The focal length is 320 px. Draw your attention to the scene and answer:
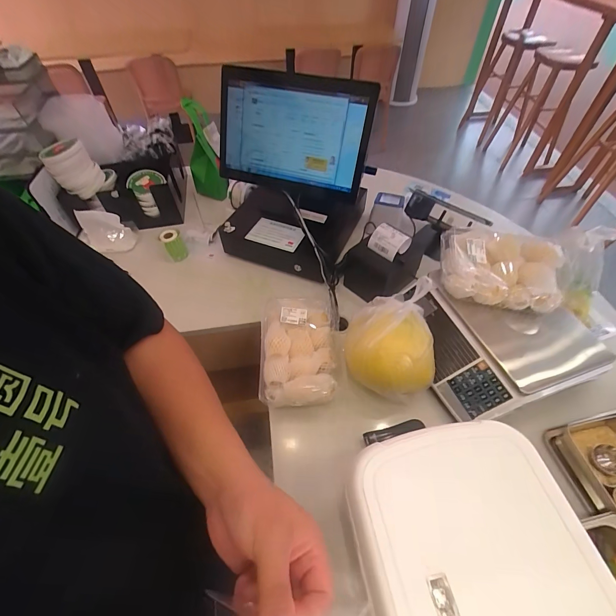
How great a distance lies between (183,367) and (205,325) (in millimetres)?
472

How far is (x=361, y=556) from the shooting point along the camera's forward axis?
1.198 feet

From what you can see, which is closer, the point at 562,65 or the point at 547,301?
the point at 547,301

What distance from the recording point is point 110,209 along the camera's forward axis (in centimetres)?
86.2

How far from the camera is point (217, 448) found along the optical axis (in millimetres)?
304

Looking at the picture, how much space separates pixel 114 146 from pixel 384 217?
749 millimetres

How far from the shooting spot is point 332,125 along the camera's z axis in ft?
2.022

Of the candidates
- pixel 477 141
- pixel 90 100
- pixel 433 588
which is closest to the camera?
pixel 433 588

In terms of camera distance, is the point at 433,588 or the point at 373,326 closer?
the point at 433,588

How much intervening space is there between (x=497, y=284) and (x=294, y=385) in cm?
44.5

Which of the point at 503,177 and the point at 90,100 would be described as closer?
the point at 90,100

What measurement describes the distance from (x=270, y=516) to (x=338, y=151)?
2.134ft

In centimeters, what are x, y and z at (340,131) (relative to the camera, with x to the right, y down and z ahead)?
(6.2, -34.2, 62.9)

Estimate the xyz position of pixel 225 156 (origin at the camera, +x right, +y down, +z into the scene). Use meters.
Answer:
(-0.185, -0.337, 0.724)

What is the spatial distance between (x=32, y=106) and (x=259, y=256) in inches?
23.74

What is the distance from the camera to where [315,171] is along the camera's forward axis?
2.369ft

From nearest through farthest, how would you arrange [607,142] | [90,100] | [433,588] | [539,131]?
[433,588], [90,100], [607,142], [539,131]

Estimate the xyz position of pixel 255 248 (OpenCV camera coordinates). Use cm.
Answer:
(-13.8, -15.6, 85.3)

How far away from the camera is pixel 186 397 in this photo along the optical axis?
32.7cm

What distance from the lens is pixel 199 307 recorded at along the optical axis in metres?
0.823

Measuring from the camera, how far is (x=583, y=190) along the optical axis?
1722 millimetres

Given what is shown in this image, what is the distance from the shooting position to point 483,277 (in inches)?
24.92

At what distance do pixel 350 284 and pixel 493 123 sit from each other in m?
1.800
